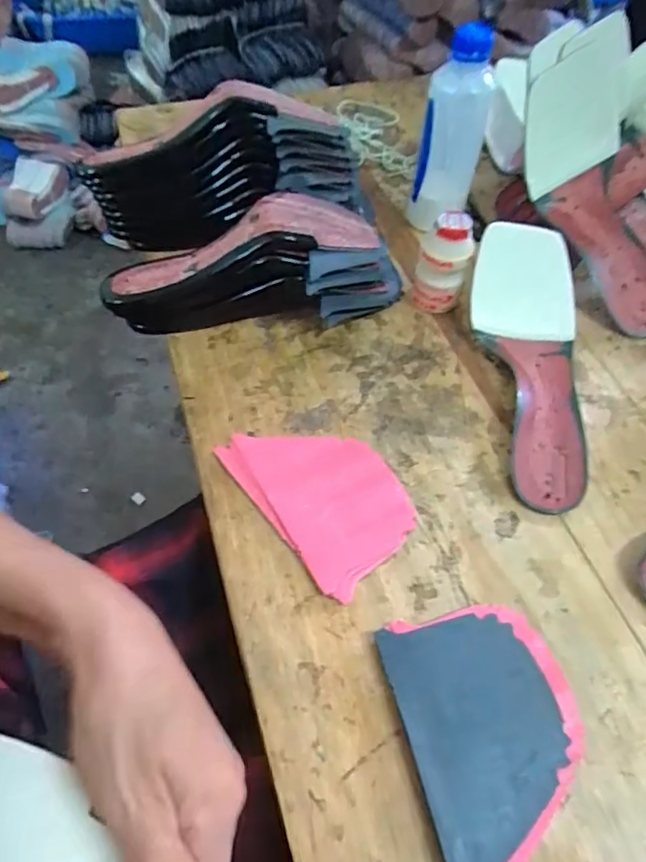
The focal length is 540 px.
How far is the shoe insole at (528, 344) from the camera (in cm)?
43.3
